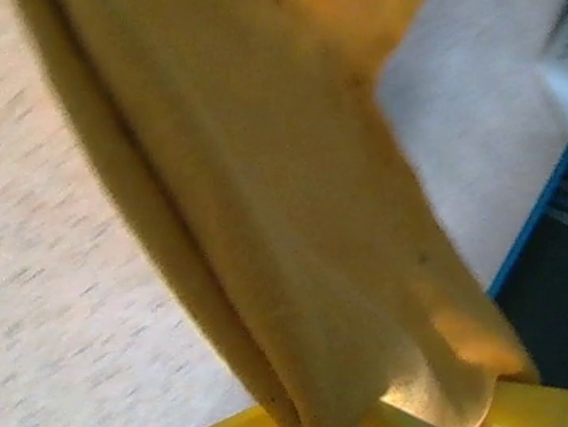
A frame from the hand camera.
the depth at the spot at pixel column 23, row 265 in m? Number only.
0.250
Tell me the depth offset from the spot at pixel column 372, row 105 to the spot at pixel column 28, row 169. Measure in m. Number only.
-0.098
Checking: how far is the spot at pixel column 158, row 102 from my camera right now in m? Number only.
0.140
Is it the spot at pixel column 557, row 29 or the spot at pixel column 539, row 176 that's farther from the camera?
spot at pixel column 539, row 176
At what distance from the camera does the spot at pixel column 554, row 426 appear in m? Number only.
0.225
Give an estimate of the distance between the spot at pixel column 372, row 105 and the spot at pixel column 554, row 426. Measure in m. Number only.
0.180
